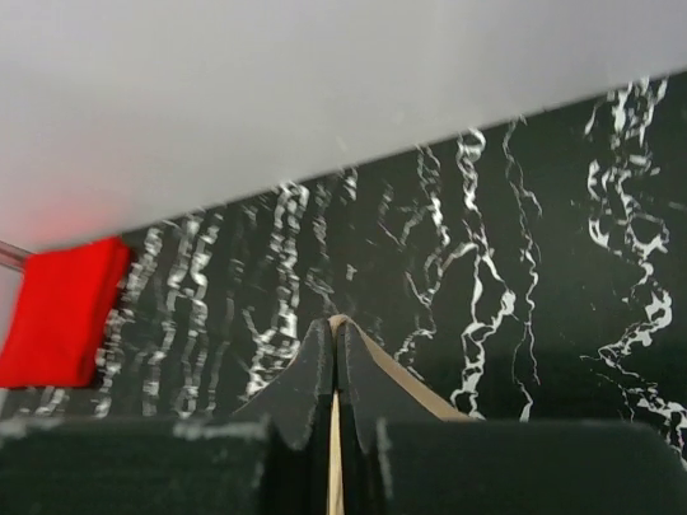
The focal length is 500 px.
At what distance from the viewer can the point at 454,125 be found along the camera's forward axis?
1.626ft

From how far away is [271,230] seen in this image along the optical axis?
0.59 m

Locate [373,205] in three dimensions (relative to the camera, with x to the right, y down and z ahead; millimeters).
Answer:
(31, -54, 525)

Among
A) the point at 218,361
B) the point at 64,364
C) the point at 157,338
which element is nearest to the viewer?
the point at 218,361

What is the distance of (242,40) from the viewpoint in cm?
41.3

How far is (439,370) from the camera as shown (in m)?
0.42

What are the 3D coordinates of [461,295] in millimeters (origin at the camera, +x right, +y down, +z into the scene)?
(102, 33, 434)

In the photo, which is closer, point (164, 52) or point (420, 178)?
point (164, 52)

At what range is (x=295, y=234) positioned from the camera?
0.56 metres

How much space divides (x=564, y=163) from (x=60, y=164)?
55.0 centimetres

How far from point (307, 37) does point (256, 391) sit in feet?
1.23

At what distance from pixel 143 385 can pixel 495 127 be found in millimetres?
491

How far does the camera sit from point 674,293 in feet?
1.16

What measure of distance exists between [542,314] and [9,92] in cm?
53.0

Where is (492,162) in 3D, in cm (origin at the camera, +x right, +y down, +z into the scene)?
(14.1, -9.0, 47.2)

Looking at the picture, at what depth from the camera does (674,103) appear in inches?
16.02

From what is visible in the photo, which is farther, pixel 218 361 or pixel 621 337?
pixel 218 361

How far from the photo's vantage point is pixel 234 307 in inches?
22.37

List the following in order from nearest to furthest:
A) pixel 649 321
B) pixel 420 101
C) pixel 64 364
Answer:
pixel 649 321
pixel 420 101
pixel 64 364

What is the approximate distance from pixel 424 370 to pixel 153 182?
0.41m

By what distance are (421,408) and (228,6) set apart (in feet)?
1.26

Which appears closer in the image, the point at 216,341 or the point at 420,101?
the point at 420,101

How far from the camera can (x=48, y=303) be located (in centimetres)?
73.6
